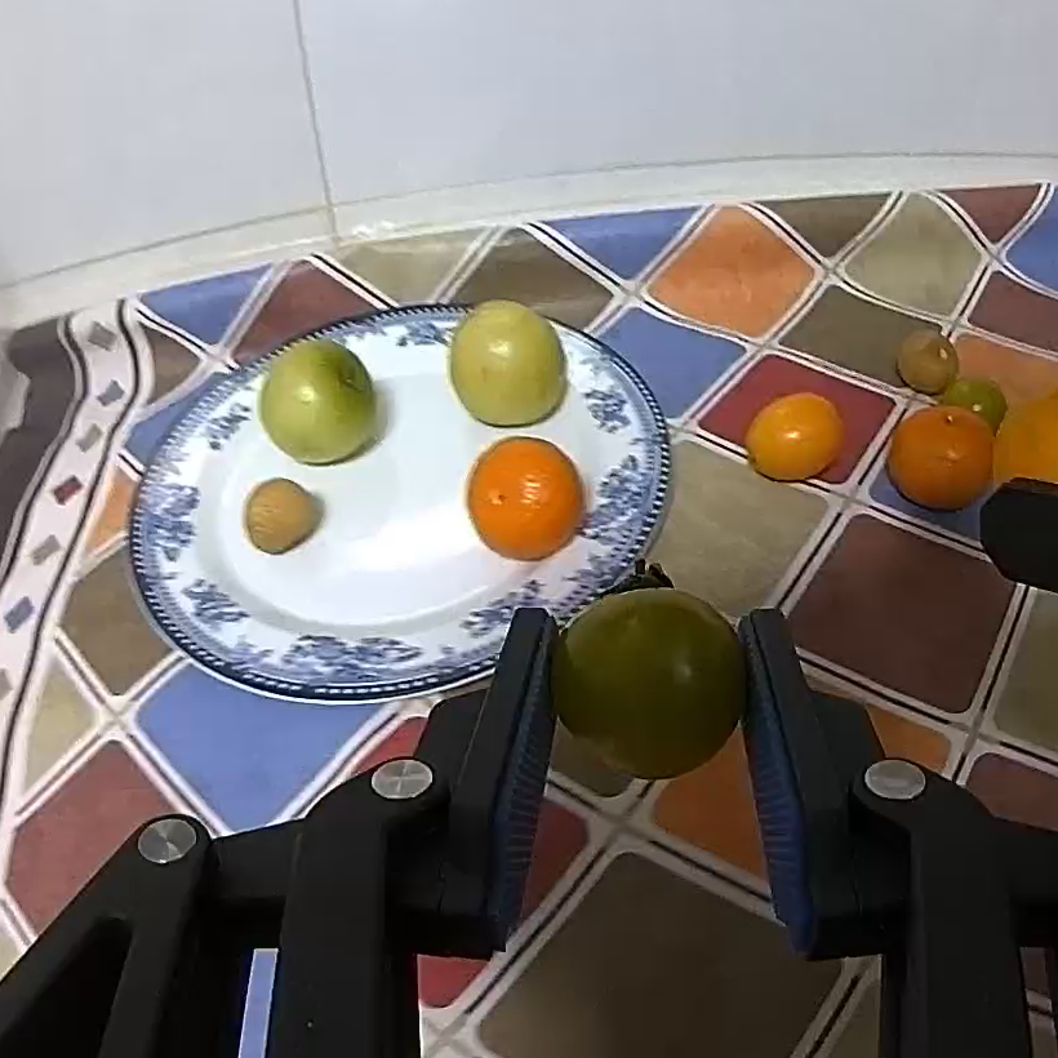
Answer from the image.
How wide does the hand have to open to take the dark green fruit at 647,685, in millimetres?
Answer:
27 mm.
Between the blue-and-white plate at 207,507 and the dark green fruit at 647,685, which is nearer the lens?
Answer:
The dark green fruit.
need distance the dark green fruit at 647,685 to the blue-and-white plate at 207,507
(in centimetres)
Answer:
25.4 cm.
